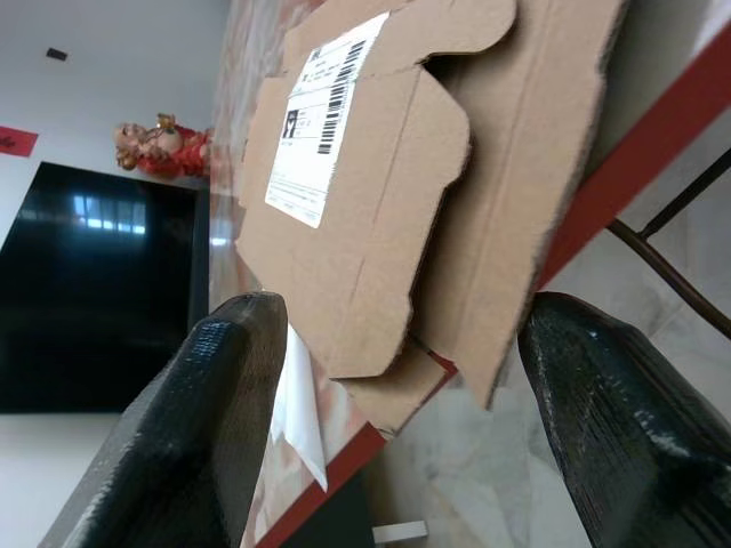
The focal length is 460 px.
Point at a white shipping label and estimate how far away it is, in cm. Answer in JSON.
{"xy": [318, 105], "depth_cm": 20.0}
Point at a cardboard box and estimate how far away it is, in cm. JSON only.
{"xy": [336, 244], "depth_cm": 16.4}
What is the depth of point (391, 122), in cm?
13.9
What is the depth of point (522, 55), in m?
0.10
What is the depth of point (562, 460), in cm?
7.9
